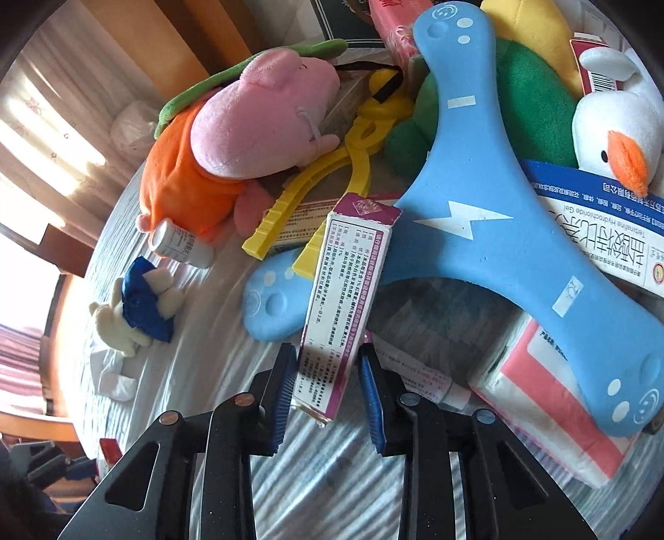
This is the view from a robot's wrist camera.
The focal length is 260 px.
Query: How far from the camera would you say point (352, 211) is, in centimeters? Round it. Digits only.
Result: 10
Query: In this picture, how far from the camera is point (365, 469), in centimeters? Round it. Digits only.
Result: 12
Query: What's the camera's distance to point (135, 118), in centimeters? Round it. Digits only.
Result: 75
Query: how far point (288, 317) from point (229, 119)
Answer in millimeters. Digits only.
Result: 117
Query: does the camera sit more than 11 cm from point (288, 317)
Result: Yes.
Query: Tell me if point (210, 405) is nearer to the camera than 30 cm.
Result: Yes.
